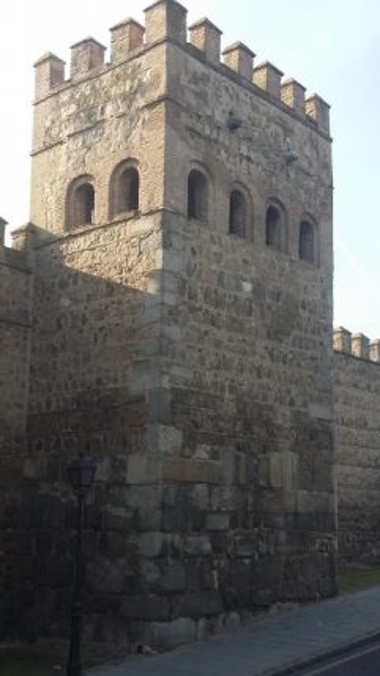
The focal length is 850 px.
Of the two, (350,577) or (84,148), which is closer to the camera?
(84,148)

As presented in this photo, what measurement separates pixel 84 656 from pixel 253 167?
9.26 m

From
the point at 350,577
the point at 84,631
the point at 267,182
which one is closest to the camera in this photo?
the point at 84,631

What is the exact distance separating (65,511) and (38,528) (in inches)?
29.4

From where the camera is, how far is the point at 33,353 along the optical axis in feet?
51.6

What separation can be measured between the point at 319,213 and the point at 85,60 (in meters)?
5.64

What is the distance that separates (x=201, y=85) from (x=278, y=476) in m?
7.27

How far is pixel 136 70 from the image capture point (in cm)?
1510

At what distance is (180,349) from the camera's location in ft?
45.9

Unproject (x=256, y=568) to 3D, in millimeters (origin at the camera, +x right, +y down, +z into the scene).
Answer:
(1172, 4075, 14881)

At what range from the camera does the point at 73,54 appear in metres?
16.5

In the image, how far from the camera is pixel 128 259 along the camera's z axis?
47.4ft

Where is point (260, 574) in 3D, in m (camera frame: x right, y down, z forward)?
(1.26, 4.21, 14.96)

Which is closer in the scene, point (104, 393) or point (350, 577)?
point (104, 393)

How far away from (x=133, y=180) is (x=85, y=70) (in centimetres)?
260

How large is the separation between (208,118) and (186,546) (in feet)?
24.5

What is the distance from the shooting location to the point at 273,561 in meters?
15.3

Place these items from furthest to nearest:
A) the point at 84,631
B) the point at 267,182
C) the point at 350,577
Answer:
the point at 350,577
the point at 267,182
the point at 84,631

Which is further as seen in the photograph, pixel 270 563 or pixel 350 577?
pixel 350 577

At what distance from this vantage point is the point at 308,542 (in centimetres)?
1621

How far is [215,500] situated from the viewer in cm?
1418

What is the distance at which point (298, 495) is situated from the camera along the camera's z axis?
1621 cm

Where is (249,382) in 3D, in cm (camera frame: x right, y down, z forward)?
(110, 81, 1545)
